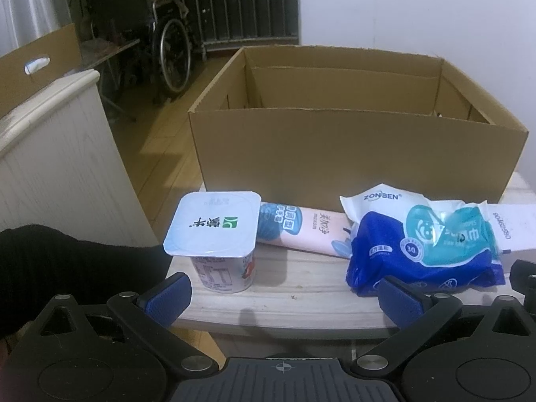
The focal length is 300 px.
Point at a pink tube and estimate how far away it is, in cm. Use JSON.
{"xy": [308, 230], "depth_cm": 25.4}
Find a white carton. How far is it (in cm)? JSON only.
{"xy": [530, 230], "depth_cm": 21.6}
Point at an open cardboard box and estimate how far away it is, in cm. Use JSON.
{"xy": [355, 137], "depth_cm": 22.6}
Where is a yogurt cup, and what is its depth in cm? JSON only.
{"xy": [215, 236], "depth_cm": 19.5}
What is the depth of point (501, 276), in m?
0.202
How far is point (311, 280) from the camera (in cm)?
23.9
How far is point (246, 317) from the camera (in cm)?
21.6
